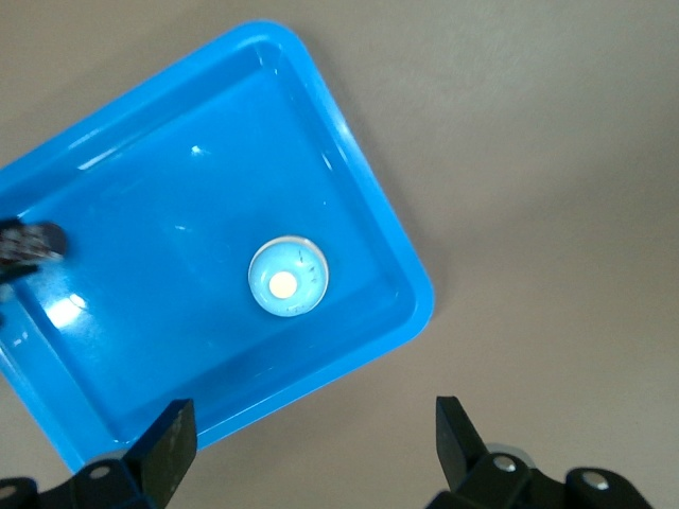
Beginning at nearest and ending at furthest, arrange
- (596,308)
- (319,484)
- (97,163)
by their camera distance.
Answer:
1. (97,163)
2. (596,308)
3. (319,484)

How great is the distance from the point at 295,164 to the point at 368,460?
0.880 ft

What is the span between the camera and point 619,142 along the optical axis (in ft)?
1.08

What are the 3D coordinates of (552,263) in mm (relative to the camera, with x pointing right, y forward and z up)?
(177, 343, -6)

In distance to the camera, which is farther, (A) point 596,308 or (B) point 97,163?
(A) point 596,308

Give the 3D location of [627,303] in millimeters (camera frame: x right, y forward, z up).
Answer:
(244, 348, -41)

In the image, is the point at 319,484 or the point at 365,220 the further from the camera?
the point at 319,484

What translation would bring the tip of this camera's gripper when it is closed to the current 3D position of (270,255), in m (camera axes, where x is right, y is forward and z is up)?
(-0.043, 0.147, 0.061)

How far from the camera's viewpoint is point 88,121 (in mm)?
293

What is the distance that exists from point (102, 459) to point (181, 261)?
9.68 inches

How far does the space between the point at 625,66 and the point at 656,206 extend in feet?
0.38

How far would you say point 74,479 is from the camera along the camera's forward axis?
0.333 feet

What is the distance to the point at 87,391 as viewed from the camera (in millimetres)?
357

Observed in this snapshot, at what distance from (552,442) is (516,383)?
0.07 metres

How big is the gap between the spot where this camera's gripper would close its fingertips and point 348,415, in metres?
0.21

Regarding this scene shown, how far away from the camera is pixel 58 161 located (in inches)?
11.93

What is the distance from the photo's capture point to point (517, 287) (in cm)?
34.6

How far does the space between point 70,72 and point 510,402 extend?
0.46 m

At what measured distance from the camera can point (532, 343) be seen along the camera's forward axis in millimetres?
353

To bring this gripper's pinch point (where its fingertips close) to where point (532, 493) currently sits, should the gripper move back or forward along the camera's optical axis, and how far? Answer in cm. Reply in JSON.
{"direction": "back", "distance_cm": 6.7}

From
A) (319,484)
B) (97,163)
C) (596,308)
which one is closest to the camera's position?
(97,163)

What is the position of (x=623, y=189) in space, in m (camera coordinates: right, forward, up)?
(0.232, 0.335, 0.055)

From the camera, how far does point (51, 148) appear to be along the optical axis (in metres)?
0.30

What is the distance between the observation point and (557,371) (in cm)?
35.6

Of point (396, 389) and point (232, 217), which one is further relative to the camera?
point (396, 389)

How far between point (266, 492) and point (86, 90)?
1.237 feet

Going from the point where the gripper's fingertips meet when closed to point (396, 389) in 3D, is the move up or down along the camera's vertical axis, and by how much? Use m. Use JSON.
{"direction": "down", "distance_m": 0.057}
